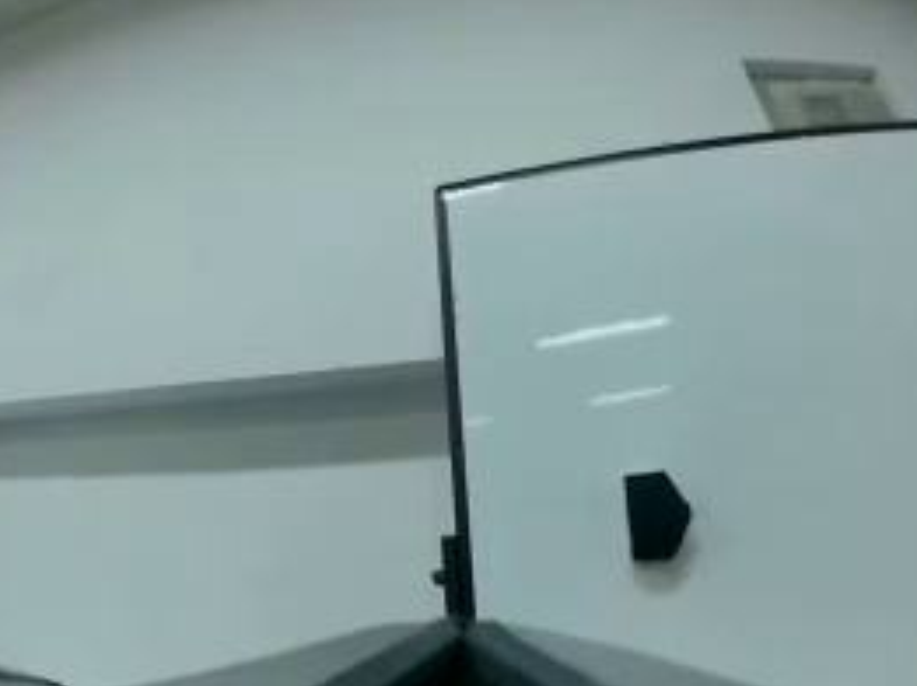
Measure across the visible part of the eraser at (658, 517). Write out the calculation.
Physical size ≈ 11.5 cm
Edge pixels: (653, 470), (663, 561)
Size in the image = √((663 - 653)² + (561 - 470)²) = 92 px
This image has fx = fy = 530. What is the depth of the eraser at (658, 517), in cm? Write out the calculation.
Depth = focal length · physical size / size in the image = 530 · 11.5 / 92 = 66.2 cm
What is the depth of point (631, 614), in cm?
62.0
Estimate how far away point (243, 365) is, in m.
0.978
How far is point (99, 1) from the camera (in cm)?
155.9
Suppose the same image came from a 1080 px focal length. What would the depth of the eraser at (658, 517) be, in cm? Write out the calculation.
Depth = focal length · physical size / size in the image = 1080 · 11.5 / 92 = 135.0 cm
